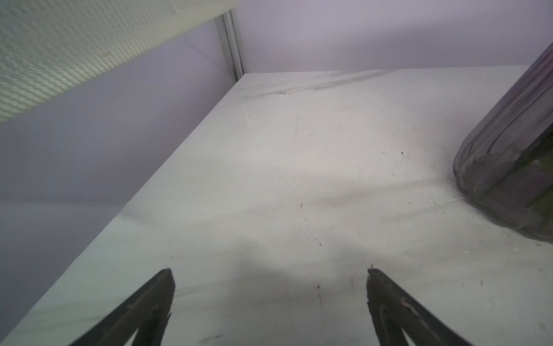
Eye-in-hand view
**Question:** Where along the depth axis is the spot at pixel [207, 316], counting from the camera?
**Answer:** The distance between the lens and the spot at pixel [207, 316] is 14.3 centimetres.

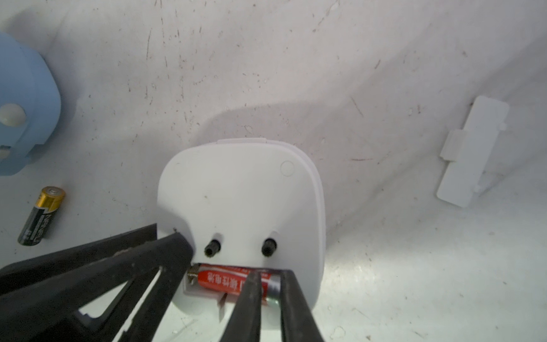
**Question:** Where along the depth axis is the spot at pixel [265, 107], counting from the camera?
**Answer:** The distance between the lens and the spot at pixel [265, 107] is 14.1 centimetres.

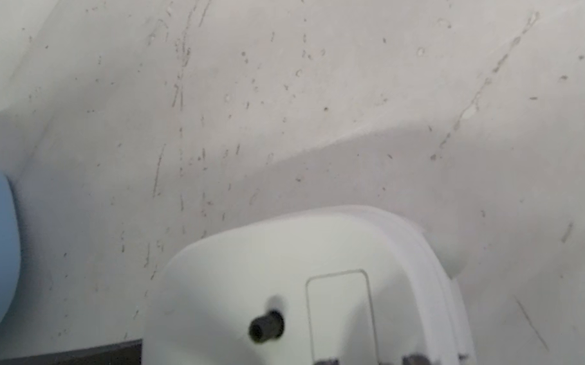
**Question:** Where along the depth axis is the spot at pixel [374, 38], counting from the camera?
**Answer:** The distance between the lens and the spot at pixel [374, 38] is 14.9 centimetres.

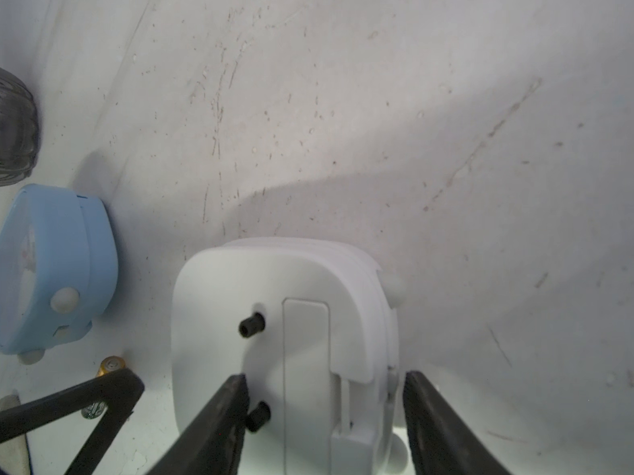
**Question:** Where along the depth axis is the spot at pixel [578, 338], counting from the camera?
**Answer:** The distance between the lens and the spot at pixel [578, 338] is 8.7 centimetres.

